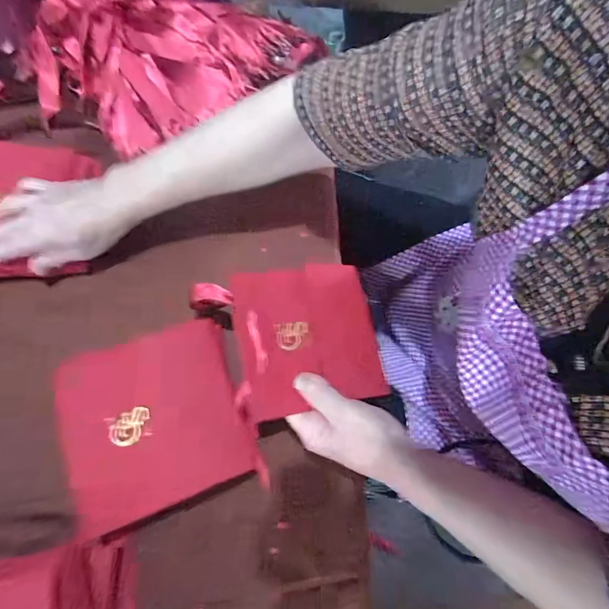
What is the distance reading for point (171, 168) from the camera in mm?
351

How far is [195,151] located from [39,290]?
0.230 meters

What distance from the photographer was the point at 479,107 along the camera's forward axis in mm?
218

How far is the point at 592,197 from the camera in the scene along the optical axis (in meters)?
0.182

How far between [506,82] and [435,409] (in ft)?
1.051

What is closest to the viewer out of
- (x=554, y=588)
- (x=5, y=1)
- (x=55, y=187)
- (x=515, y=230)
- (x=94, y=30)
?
(x=515, y=230)

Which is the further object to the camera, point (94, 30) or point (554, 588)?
point (94, 30)

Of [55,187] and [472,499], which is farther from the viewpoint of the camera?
[55,187]

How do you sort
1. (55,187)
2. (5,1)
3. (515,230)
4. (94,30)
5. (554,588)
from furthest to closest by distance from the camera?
(5,1) > (94,30) > (55,187) > (554,588) > (515,230)

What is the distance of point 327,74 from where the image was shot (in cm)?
28.2

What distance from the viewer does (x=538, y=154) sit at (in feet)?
0.677

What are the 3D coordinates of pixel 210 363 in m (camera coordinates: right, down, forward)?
(-0.089, 0.056, 0.355)

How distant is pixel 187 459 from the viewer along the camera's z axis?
31.5 centimetres

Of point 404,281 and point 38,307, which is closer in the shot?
point 38,307

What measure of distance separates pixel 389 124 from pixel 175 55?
318 millimetres

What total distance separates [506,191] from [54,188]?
0.421 meters

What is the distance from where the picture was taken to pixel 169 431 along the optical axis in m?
0.326

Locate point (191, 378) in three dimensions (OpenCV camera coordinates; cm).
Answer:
(-10.4, 6.9, 34.8)

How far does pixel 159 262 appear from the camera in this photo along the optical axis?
40.3 centimetres

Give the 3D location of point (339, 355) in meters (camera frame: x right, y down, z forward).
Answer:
(0.035, 0.049, 0.360)

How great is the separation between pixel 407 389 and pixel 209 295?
0.249 metres

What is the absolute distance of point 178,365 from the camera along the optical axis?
351mm

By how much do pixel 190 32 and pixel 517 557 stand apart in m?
0.617
